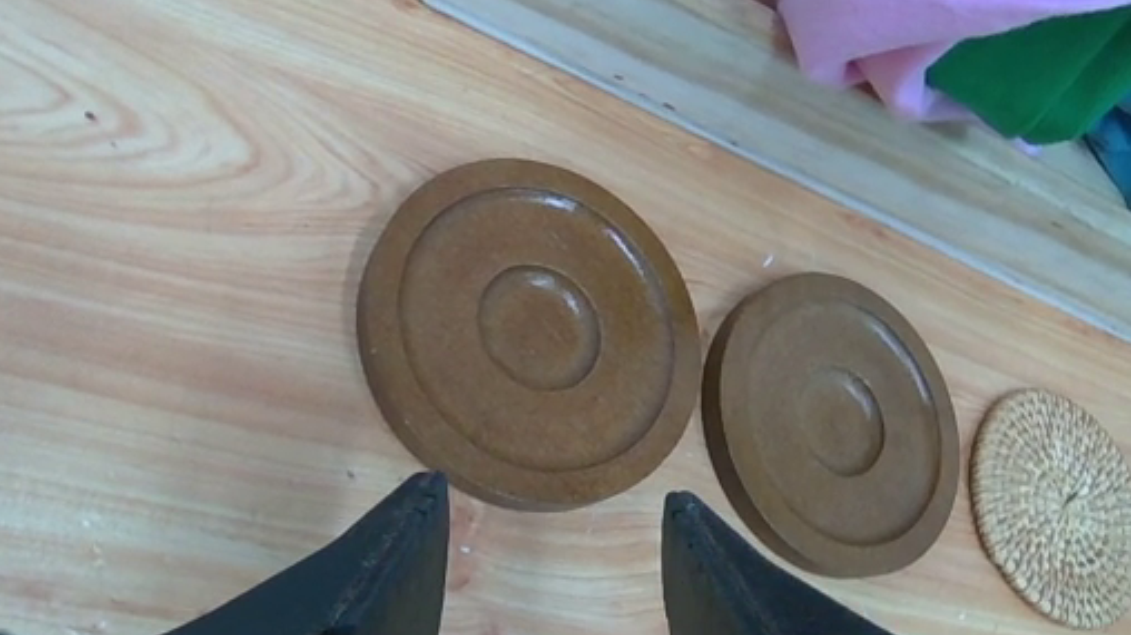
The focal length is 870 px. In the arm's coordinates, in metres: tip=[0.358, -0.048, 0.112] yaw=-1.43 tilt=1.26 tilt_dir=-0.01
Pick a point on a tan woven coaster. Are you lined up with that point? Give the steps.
Tan woven coaster: at (1060, 520)
Where the gripper would land, going straight down: (399, 576)
Error right in the picture ≈ 0.268 m
Error up in the picture ≈ 0.043 m
Picture right, in the arm's axes = (cos(yaw), sin(yaw)) = (cos(-1.43), sin(-1.43)) = (0.140, -0.990)
Picture up, in the arm's axes = (-sin(yaw), cos(yaw)) = (0.990, 0.140)
Move = error right × picture right + error up × picture up = 0.268 × (0.140, -0.990) + 0.043 × (0.990, 0.140) = (0.080, -0.259) m
Goal = tip + move = (0.358, -0.048) + (0.080, -0.259) = (0.438, -0.307) m
Length of the move = √(0.080² + (-0.259)²) = 0.271 m
Lined up (within 0.02 m)? 0.271 ≥ 0.02, so no
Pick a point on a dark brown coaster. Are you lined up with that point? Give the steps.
Dark brown coaster: at (526, 319)
Where the gripper would land, going straight down: (399, 576)
Error right in the picture ≈ 0.030 m
Error up in the picture ≈ 0.078 m
Picture right, in the arm's axes = (cos(yaw), sin(yaw)) = (cos(-1.43), sin(-1.43)) = (0.140, -0.990)
Picture up, in the arm's axes = (-sin(yaw), cos(yaw)) = (0.990, 0.140)
Move = error right × picture right + error up × picture up = 0.030 × (0.140, -0.990) + 0.078 × (0.990, 0.140) = (0.081, -0.019) m
Goal = tip + move = (0.358, -0.048) + (0.081, -0.019) = (0.439, -0.067) m
Length of the move = √(0.081² + (-0.019)²) = 0.083 m
Lined up (within 0.02 m)? 0.083 ≥ 0.02, so no
